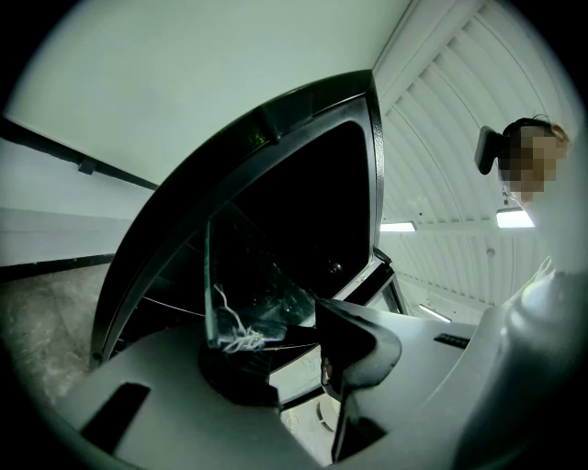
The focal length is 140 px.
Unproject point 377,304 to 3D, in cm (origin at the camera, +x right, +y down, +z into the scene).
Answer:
(22.8, 19.6, 33.1)

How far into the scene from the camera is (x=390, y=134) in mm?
1450

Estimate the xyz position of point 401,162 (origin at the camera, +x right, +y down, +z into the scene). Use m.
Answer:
(1.571, -1.072, 1.609)

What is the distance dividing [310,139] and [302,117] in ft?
0.047

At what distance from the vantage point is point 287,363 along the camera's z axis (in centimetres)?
24.7

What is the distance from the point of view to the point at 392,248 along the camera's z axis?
3.383 m

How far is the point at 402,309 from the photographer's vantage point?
1.085 ft

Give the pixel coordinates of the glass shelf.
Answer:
(244, 295)

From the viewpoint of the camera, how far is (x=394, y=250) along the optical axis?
3353mm

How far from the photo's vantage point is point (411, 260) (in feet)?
9.600

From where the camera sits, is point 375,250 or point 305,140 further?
point 375,250

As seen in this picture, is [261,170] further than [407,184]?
No

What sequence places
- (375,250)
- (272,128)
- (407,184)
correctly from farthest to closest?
(407,184)
(375,250)
(272,128)

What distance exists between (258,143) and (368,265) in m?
0.338

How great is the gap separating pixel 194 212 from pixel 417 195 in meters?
2.686

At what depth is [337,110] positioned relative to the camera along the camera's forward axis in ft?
0.243

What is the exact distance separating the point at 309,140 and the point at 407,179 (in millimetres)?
2523

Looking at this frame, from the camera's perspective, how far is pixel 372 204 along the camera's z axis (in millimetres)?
164
